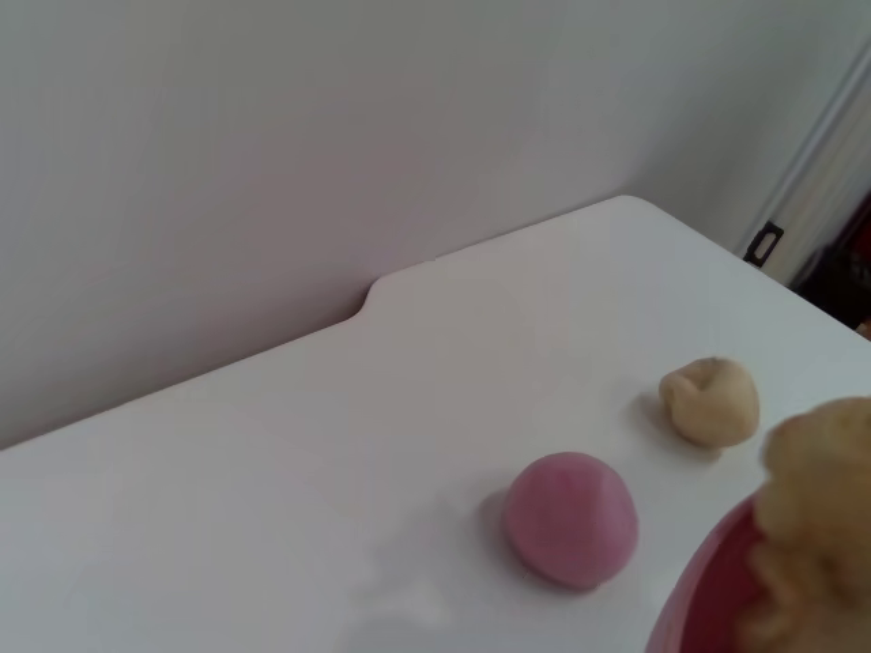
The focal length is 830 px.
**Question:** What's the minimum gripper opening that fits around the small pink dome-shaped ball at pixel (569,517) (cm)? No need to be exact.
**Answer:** 6 cm.

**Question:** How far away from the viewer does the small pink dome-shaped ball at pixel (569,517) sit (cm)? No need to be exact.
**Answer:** 38 cm.

